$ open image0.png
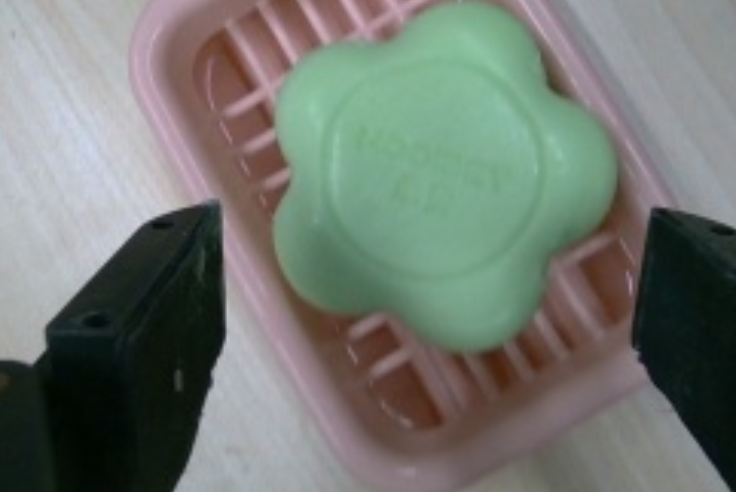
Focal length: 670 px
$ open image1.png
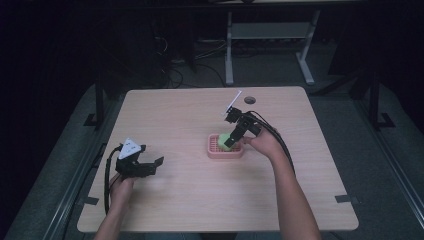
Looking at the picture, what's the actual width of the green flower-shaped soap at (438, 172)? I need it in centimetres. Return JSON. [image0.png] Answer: {"estimate_cm": 6.0}
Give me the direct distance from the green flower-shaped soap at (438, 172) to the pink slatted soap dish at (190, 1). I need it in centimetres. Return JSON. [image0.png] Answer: {"estimate_cm": 6.8}
